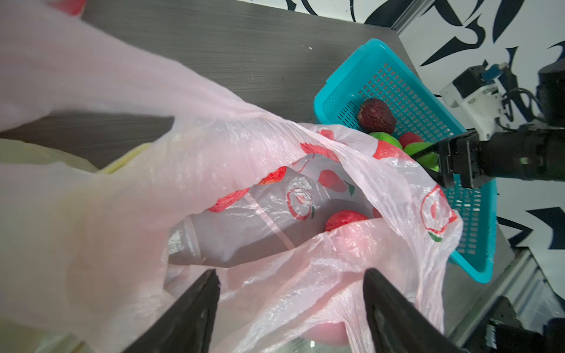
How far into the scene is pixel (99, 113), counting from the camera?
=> 25.5 centimeters
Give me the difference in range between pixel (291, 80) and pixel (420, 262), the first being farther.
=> 21.9 centimeters
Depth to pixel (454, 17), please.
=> 57.4 centimeters
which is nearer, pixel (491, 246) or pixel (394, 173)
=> pixel (394, 173)
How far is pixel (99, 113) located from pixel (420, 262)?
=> 40.7 centimeters
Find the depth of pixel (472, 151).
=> 25.0 centimeters
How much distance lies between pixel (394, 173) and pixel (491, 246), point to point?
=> 26.8 centimeters
